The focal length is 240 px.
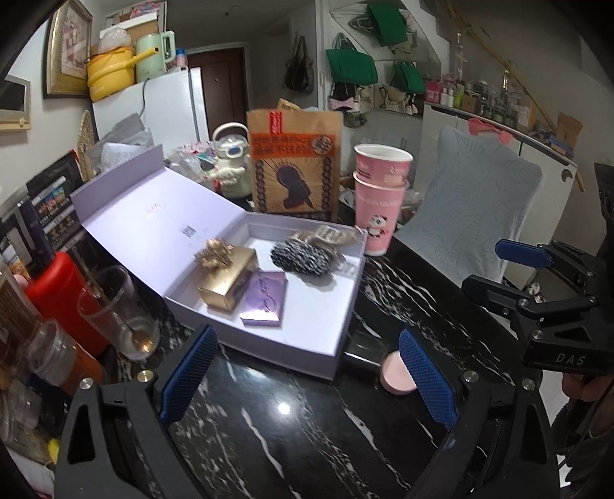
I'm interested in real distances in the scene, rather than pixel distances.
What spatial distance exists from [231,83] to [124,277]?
397.3 centimetres

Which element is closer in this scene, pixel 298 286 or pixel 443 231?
pixel 298 286

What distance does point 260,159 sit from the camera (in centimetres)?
36.0

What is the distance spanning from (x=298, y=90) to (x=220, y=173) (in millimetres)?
1919

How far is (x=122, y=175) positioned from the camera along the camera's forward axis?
310 mm

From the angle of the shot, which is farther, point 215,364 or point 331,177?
point 331,177

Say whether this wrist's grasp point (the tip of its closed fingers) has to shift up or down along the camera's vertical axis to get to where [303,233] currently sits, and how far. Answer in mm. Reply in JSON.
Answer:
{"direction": "up", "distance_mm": 79}

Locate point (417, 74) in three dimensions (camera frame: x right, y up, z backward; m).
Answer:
(1.151, 1.915, -1.661)

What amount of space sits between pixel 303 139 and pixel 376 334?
0.310 m

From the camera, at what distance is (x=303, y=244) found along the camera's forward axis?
364mm

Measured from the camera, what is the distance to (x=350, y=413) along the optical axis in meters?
0.208

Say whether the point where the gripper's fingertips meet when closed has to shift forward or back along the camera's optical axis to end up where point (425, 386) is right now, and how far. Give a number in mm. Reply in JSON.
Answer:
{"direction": "back", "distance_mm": 52}

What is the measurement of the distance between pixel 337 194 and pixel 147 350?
1.289ft

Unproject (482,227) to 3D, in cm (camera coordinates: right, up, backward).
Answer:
(61.4, 11.2, -64.5)

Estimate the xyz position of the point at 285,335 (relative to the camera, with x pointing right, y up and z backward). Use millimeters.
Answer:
(-26, -95, -285)

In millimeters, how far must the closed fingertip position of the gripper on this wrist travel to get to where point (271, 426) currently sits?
159

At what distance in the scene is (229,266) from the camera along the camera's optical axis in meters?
0.329

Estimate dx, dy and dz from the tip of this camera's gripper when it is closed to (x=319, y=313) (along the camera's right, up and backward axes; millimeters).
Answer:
(18, -37, -180)

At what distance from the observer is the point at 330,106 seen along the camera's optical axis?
1676 millimetres

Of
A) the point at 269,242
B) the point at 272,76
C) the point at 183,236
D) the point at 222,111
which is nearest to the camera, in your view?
the point at 183,236

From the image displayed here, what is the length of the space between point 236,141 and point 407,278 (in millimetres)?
491

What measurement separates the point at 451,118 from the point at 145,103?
1755mm

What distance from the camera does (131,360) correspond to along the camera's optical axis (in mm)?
243

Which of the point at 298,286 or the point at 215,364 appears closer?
the point at 215,364

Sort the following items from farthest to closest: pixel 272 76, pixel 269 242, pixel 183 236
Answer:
pixel 272 76
pixel 269 242
pixel 183 236

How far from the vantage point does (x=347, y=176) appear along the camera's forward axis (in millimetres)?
2227

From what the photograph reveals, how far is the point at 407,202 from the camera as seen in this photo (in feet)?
5.112
